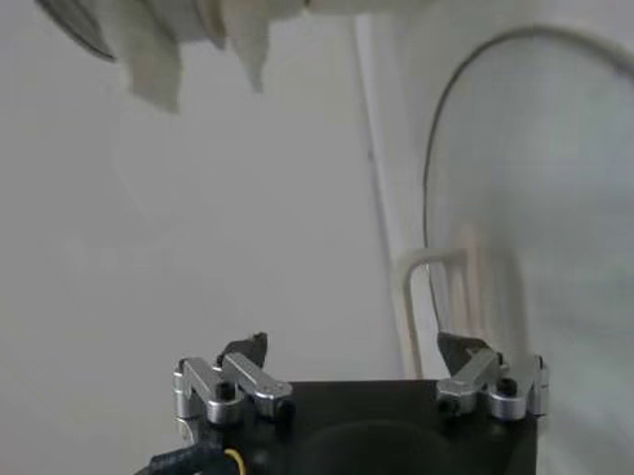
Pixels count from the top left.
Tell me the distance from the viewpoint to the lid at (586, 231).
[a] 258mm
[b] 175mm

b

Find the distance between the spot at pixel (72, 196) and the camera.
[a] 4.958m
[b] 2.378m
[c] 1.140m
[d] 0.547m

d

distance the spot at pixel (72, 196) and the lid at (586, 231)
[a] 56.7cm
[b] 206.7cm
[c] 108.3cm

a

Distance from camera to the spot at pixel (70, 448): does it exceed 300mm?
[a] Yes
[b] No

a

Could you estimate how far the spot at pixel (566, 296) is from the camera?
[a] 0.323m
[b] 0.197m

b

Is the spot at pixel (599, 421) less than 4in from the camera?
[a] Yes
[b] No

b

